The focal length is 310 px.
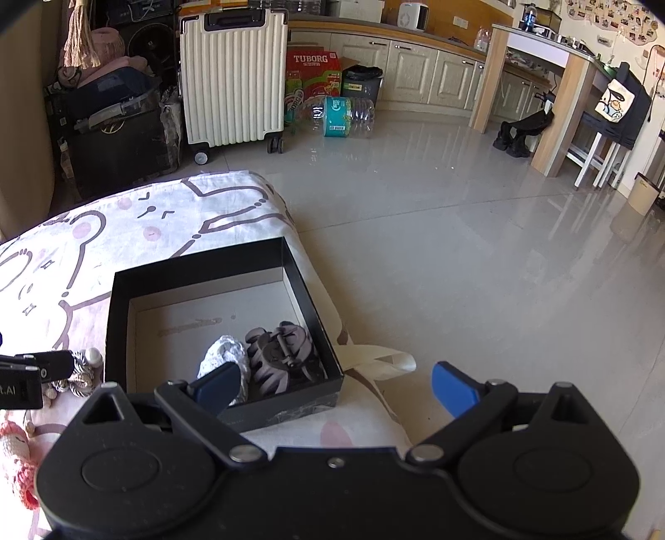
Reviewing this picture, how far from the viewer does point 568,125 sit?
1.05m

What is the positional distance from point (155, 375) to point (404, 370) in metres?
0.27

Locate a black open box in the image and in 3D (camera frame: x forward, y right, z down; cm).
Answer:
[199,270], at (31.6, -15.4, -2.0)

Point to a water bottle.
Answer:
[345, 114]

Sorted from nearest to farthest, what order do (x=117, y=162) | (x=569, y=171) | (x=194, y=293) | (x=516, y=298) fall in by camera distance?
(x=194, y=293) → (x=516, y=298) → (x=117, y=162) → (x=569, y=171)

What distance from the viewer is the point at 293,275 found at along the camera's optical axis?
0.32 meters

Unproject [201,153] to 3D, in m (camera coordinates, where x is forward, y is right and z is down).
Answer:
(0.906, -0.471, -0.458)

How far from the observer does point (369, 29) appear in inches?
45.38

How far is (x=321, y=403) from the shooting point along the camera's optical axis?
10.13 inches

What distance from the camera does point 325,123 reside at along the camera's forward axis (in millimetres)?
1088

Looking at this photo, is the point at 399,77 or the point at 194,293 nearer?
the point at 194,293

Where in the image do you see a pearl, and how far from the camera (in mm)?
(81, 371), 227 mm

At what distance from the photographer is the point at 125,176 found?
772 millimetres

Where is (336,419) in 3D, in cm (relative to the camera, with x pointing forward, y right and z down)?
(27.2, -0.3, 12.2)

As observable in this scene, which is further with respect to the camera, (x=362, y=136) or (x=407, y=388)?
(x=362, y=136)

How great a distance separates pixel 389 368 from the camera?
1.063ft

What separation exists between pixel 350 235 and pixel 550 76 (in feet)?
8.63

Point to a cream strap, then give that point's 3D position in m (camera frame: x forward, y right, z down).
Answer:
(386, 361), at (0.324, 0.050, 0.078)

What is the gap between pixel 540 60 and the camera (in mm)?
1146

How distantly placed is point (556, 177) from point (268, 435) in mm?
1817

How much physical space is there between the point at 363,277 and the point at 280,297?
1.031ft
